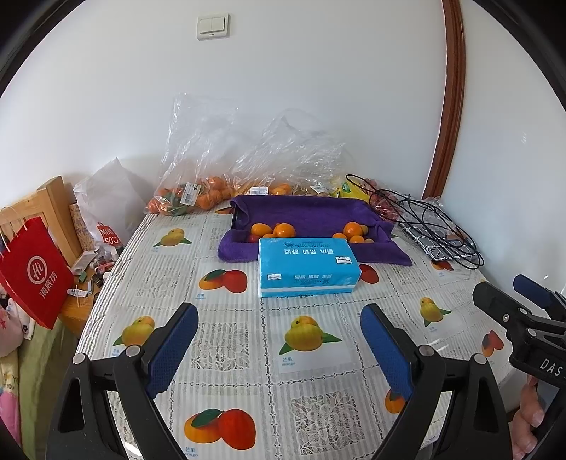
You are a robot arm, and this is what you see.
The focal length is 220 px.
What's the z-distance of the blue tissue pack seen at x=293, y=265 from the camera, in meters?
I'd estimate 0.316m.
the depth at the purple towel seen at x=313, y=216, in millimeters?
It's about 545mm away.
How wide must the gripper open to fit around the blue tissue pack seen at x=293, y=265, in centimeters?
Around 9.3cm across.
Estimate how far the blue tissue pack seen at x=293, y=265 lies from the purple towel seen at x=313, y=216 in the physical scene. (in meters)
Somewhere around 0.260m.
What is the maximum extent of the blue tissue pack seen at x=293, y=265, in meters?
Probably 0.155m.
